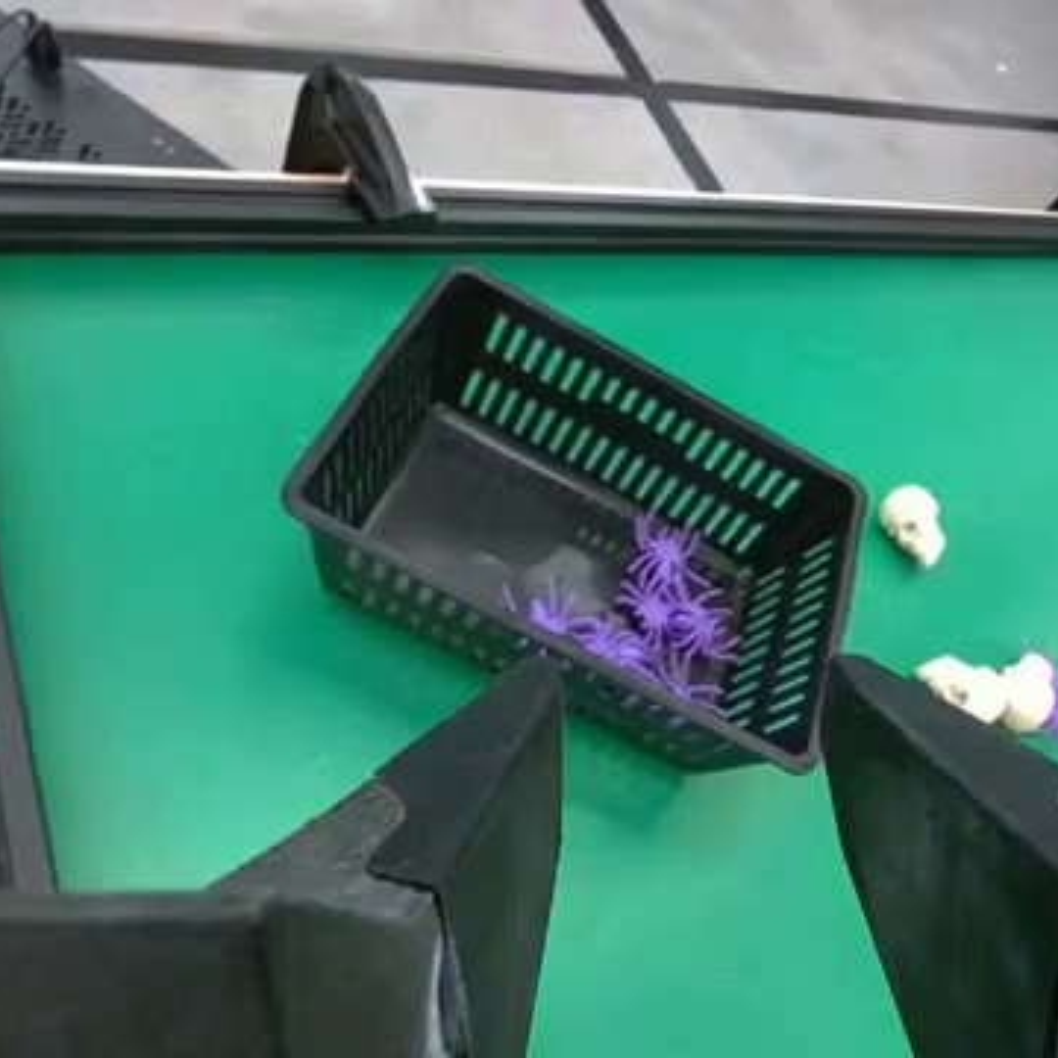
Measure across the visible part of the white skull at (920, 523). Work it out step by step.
True size ≈ 3.1 cm
Endpoints: (890, 493), (944, 547)
Apparent size = √((944 - 890)² + (547 - 493)²) = 76 px
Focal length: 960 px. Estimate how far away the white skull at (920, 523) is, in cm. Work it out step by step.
Depth = focal length × true size / apparent size = 960 × 3.1 / 76 = 39.2 cm
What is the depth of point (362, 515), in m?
0.302
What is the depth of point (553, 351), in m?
0.313
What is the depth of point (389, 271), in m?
0.364
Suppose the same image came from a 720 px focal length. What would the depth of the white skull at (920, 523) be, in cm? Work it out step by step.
Depth = focal length × true size / apparent size = 720 × 3.1 / 76 = 29.4 cm
